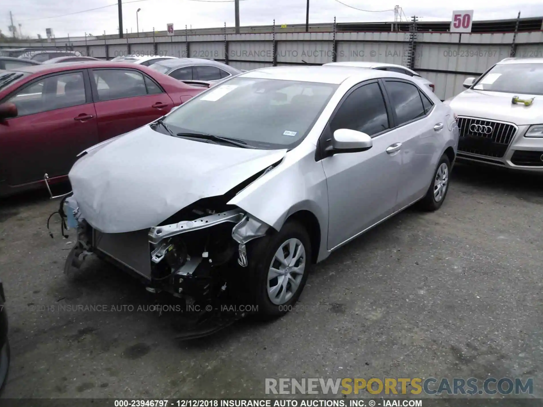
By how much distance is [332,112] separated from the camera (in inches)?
144

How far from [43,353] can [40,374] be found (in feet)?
0.69

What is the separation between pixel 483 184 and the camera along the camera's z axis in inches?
268

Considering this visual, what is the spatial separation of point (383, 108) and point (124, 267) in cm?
263

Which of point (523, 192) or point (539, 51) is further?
point (539, 51)

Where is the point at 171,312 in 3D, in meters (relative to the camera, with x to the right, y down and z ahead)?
(-0.73, 0.79, 3.41)

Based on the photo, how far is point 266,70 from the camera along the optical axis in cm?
455

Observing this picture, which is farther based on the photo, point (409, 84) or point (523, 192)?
point (523, 192)

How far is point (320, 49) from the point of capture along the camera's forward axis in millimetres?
17921

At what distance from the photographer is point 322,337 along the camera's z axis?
3180 mm

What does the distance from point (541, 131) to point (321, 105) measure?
12.8 feet

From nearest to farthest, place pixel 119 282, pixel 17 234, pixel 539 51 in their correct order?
1. pixel 119 282
2. pixel 17 234
3. pixel 539 51

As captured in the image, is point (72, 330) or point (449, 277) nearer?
point (72, 330)

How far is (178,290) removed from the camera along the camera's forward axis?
9.39 ft

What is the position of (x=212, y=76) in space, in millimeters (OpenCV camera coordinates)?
(-1436, -3078, 11357)

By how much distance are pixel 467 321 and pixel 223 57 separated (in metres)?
20.6

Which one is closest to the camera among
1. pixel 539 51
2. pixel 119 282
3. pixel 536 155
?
pixel 119 282

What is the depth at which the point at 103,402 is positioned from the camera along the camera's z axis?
2576 mm

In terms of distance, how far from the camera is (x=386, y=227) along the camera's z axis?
5087 mm

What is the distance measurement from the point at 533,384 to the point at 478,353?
13.9 inches

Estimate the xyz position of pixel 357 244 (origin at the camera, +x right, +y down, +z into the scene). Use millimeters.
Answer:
(849, 406, 4646)

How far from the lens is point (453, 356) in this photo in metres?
3.02

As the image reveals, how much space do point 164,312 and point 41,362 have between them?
0.85 metres
